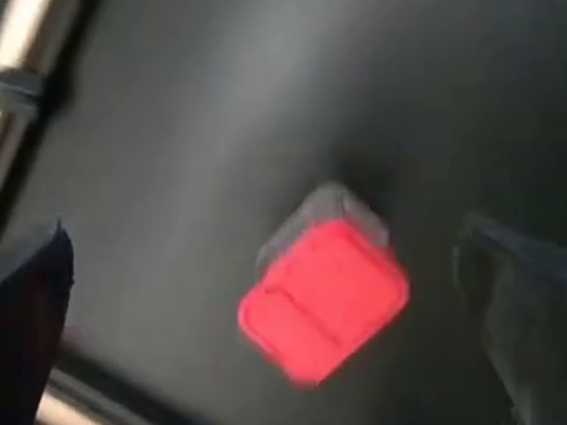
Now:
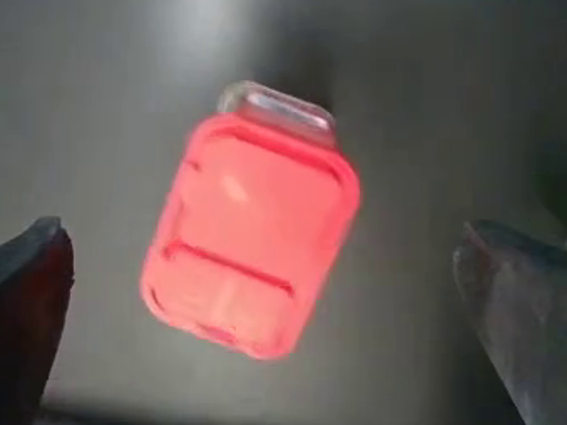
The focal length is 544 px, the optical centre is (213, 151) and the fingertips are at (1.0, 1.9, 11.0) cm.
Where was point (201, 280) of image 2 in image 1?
[282, 317]
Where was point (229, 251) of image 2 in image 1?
[308, 304]
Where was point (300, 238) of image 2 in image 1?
[357, 314]
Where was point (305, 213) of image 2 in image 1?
[366, 300]
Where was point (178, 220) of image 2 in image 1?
[284, 272]
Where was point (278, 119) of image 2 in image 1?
[366, 228]
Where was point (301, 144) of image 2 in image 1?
[375, 251]
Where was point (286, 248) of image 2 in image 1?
[346, 317]
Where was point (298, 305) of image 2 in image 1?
[337, 355]
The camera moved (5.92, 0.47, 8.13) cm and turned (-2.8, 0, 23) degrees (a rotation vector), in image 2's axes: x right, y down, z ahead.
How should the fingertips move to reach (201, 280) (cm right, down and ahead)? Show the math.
Same point in image 1: (282, 317)
Lens distortion: small
Without the rotation = (282, 317) rotated by (2.8, 0, -23) degrees = (335, 250)
Shift in x = 335 - 201 = 134 px
Pixels from centre = 335 - 213 = 122 px
Depth = (focal length * move right - pixels from centre * move ahead) / shift = (544 * 5.92 - 122 * 8.13) / 134 = (3220.48 - 991.86) / 134 = 2228.62 / 134 = 16.6 cm
Right of the camera = (x - centre x) * depth / focal length = (201 - 213) * 16.6 / 544 = -0.4 cm
Down from the camera = (y - centre y) * depth / focal length = (280 - 151) * 16.6 / 544 = 3.9 cm
From the fingertips = (right, down, depth) - fingertips = (-0.4, 3.9, 16.6) - (1.0, 1.9, 11.0) = (-1.4, 2.0, 5.6) cm
Between the fingers? no
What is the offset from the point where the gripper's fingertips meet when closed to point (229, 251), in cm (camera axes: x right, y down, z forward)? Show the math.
Same point in image 1: (308, 304)
Lens distortion: small
Without the rotation = (308, 304) rotated by (2.8, 0, -23) degrees = (353, 228)
Shift in x = 353 - 229 = 124 px
Pixels from centre = 353 - 213 = 140 px
Depth = (focal length * move right - pixels from centre * move ahead) / shift = (544 * 5.92 - 140 * 8.13) / 124 = (3220.48 - 1138.2) / 124 = 2082.28 / 124 = 16.8 cm
Right of the camera = (x - centre x) * depth / focal length = (229 - 213) * 16.8 / 544 = 0.5 cm
Down from the camera = (y - centre y) * depth / focal length = (251 - 151) * 16.8 / 544 = 3.1 cm
From the fingertips = (right, down, depth) - fingertips = (0.5, 3.1, 16.8) - (1.0, 1.9, 11.0) = (-0.5, 1.2, 5.8) cm
Between the fingers? no
